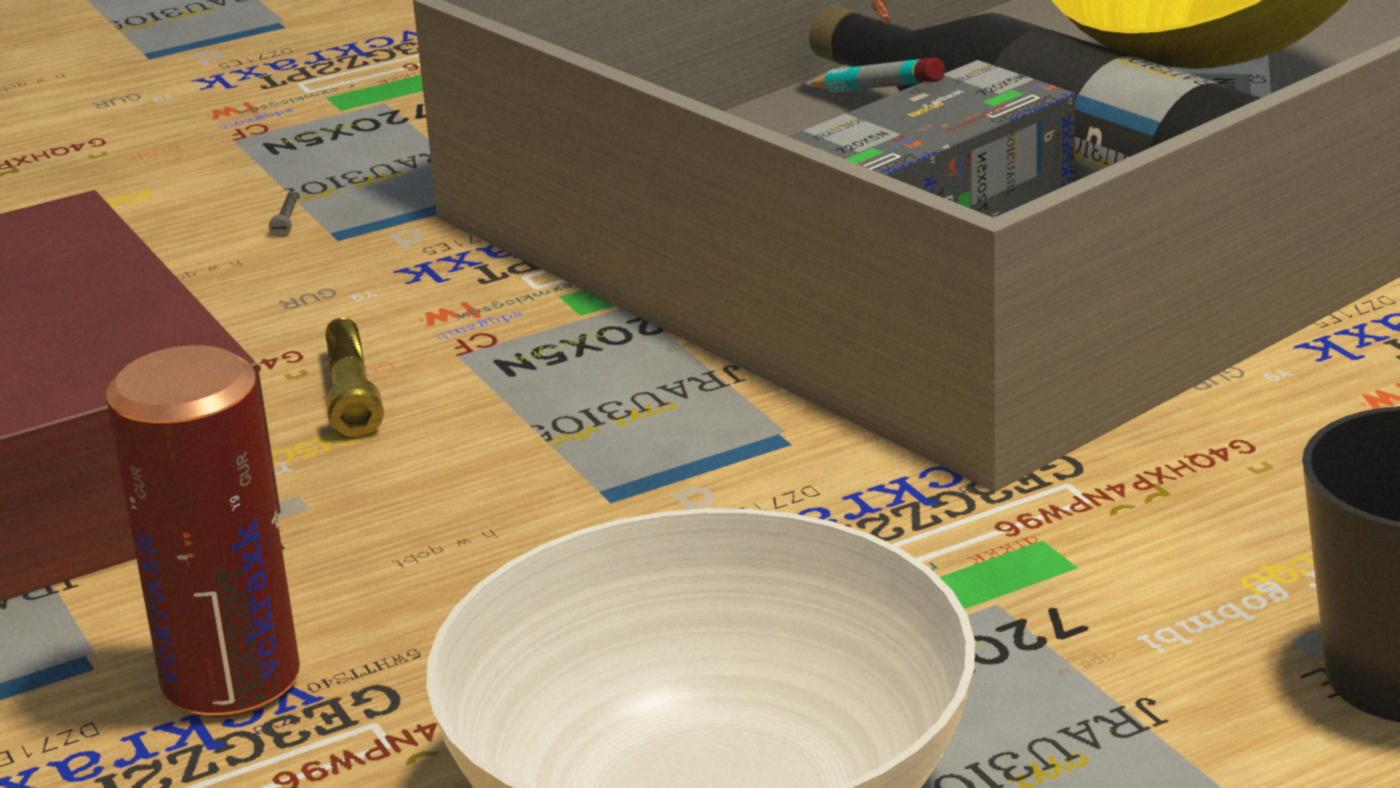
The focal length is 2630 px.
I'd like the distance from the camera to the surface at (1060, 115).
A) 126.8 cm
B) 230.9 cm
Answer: A)
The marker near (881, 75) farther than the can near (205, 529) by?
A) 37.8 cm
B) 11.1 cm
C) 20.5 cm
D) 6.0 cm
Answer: A)
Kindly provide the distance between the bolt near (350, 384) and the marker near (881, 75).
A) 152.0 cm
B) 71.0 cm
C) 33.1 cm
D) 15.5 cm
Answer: C)
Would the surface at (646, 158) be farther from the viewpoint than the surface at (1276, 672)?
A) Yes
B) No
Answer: A)
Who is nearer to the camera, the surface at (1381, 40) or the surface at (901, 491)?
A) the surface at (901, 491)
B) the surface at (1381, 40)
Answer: A)
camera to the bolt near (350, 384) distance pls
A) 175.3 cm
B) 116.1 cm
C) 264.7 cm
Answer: B)
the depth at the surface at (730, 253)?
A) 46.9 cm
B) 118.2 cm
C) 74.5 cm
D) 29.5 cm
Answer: B)
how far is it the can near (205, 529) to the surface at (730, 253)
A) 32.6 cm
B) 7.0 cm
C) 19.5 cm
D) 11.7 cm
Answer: A)
